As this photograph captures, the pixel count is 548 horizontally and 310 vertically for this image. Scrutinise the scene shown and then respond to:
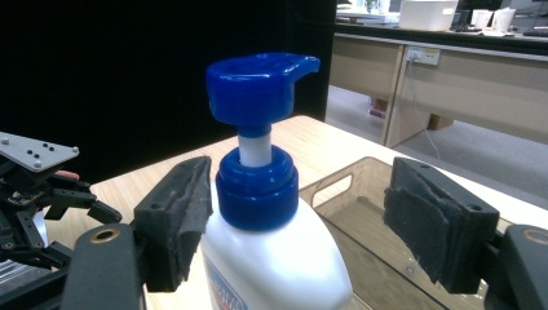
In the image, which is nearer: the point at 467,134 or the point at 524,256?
the point at 524,256

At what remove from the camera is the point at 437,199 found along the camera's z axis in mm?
76

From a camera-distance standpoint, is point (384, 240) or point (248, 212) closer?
point (248, 212)

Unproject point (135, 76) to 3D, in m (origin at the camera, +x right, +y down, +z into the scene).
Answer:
(-0.582, -0.328, 1.174)

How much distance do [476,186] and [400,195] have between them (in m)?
0.501

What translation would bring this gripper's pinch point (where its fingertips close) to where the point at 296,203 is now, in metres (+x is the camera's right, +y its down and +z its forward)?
(0.001, 0.015, 0.011)

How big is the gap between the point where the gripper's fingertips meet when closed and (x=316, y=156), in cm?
47.0

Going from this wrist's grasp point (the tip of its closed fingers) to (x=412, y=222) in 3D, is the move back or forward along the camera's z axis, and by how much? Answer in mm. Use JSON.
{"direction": "back", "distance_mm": 26}

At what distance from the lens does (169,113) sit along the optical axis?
1.332 m

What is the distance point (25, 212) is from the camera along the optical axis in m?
0.291

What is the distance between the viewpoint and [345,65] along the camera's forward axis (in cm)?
187.6

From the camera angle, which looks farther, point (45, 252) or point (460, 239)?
point (45, 252)

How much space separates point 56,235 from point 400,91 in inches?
67.44

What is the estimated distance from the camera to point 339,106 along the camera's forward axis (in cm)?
258.8

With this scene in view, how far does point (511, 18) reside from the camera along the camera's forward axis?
1465 millimetres

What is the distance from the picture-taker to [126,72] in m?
1.146

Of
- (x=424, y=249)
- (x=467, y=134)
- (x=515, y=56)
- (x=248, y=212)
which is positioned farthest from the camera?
(x=467, y=134)

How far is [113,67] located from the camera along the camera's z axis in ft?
3.640

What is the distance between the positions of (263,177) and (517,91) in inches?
63.90

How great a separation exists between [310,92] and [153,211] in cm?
154.1

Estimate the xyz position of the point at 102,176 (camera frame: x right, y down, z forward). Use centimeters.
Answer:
(-77.2, 9.6, 126.2)

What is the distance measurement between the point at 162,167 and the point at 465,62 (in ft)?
4.911

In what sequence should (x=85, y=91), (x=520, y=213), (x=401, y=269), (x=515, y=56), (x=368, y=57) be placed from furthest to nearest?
(x=368, y=57)
(x=515, y=56)
(x=85, y=91)
(x=520, y=213)
(x=401, y=269)

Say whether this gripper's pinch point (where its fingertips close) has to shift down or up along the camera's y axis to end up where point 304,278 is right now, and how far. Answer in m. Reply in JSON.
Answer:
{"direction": "down", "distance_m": 0.041}

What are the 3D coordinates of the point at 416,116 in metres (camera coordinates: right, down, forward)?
(0.964, -0.257, 1.886)

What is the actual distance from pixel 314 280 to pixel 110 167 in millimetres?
1381

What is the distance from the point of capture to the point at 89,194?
36.2cm
